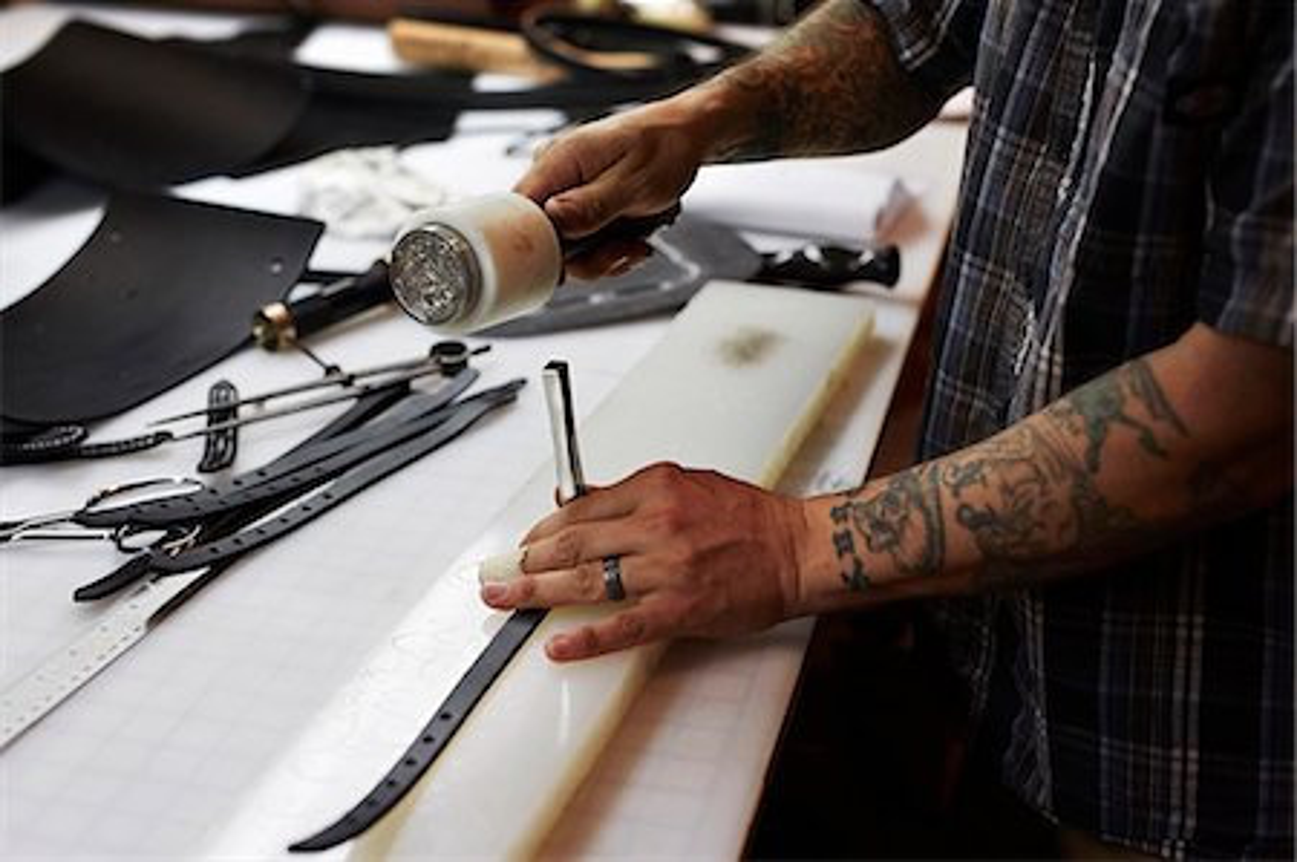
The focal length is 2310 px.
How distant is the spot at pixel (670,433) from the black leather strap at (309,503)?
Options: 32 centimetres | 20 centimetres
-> 20 centimetres
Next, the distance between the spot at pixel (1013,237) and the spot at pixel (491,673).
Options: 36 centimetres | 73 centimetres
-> 36 centimetres
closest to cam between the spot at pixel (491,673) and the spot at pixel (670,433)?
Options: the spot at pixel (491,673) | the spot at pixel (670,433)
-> the spot at pixel (491,673)
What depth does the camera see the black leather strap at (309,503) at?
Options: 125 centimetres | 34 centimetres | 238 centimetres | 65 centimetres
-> 125 centimetres
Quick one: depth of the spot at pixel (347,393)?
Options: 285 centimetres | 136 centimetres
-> 136 centimetres
